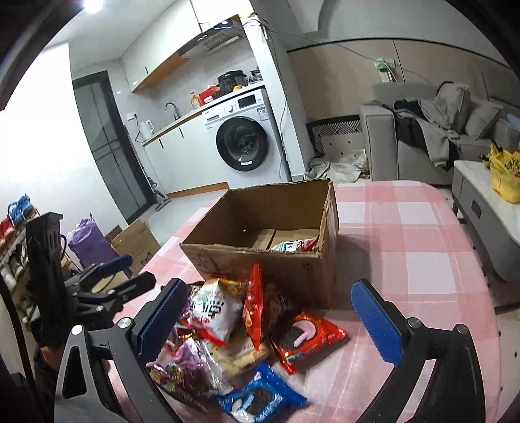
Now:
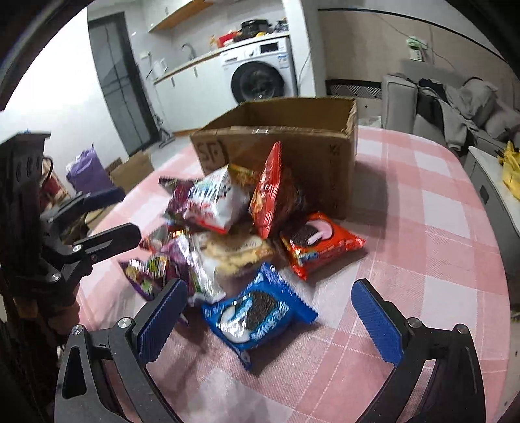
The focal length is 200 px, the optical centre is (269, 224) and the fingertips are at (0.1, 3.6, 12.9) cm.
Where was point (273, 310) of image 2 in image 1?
[270, 400]
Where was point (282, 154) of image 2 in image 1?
[262, 275]
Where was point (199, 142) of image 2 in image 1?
[189, 252]
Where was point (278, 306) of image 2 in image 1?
[273, 397]
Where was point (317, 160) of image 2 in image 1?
[295, 271]
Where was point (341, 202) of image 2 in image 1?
[322, 299]
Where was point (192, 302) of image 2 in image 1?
[208, 395]
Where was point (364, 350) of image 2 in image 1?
[349, 418]
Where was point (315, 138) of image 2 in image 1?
[289, 258]
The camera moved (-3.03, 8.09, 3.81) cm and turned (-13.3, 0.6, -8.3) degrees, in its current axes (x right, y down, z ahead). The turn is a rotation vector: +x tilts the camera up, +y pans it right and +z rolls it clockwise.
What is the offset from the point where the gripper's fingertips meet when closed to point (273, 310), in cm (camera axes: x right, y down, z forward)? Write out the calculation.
Match in image 1: (270, 400)
Lens distortion: too large to triangulate
Depth: about 16.6 cm
Right of the camera: about 0.4 cm
Down from the camera: about 7.6 cm
From the fingertips = (right, down, depth) - fingertips = (0.4, 7.6, 16.6) - (0.1, 3.6, 12.9) = (0.3, 4.0, 3.7) cm
If I closed now, would that point be between the fingertips? no
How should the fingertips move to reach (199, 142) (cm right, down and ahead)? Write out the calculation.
Match in image 1: (189, 252)
Lens distortion: too large to triangulate
Depth: about 27.8 cm
Right of the camera: about -10.9 cm
Down from the camera: about -12.7 cm
From the fingertips = (right, down, depth) - fingertips = (-10.9, -12.7, 27.8) - (0.1, 3.6, 12.9) = (-11.0, -16.3, 14.9) cm
If I closed now, would that point be between the fingertips? no
